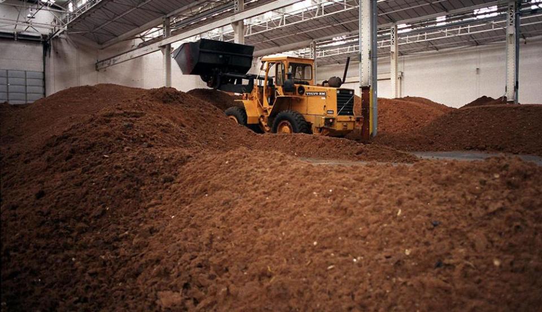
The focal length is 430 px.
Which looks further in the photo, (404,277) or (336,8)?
(336,8)

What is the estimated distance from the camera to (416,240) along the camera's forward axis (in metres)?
3.02

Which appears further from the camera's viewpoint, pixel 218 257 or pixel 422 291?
pixel 218 257

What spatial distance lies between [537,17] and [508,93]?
7.20 metres

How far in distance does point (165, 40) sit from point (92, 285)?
1883cm

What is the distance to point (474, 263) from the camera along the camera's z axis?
279 centimetres

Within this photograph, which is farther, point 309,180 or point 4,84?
point 4,84

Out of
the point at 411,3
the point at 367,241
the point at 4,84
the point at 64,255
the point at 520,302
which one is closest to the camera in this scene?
the point at 520,302

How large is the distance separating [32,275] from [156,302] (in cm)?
99

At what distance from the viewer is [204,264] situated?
137 inches

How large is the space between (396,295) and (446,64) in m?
26.7

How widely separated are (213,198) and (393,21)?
17891 mm

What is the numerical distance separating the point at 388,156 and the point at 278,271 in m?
5.65

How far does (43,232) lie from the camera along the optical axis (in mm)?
3746

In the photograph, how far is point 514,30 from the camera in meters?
15.8

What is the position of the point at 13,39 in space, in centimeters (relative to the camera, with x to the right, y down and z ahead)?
(-1296, -586, 2148)

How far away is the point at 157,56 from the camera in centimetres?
2931

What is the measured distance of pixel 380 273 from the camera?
2.84m

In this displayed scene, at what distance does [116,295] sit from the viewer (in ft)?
11.5

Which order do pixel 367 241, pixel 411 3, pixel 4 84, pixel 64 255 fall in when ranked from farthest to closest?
pixel 4 84 → pixel 411 3 → pixel 64 255 → pixel 367 241

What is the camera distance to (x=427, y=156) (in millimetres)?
10031

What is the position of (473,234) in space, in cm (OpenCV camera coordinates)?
(142, 55, 298)

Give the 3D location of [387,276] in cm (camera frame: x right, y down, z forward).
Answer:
(77, 80, 282)
